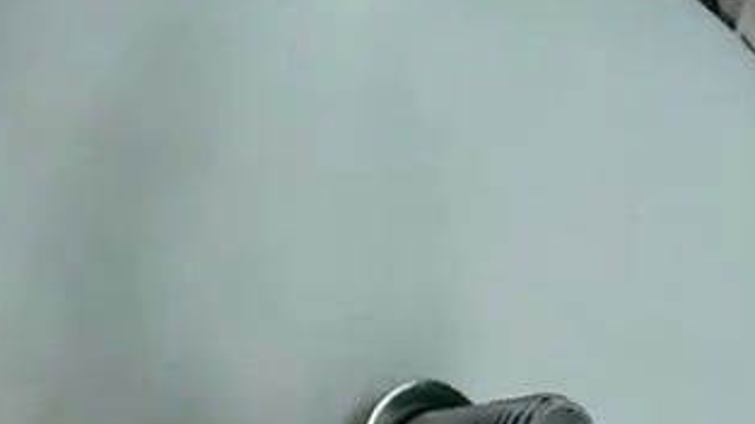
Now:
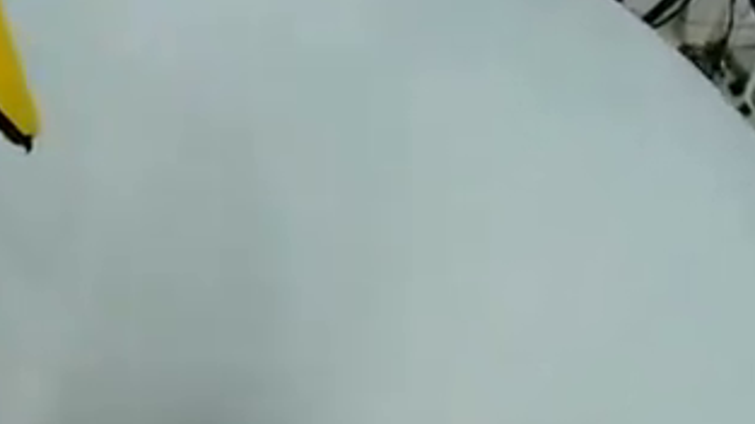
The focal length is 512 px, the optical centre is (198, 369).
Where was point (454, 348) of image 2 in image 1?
[574, 223]
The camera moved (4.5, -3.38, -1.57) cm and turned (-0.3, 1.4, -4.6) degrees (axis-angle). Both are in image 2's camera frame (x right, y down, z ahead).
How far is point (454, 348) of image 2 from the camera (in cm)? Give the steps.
In image 1: (574, 223)
Lens distortion: too large to triangulate
Depth: about 15.5 cm
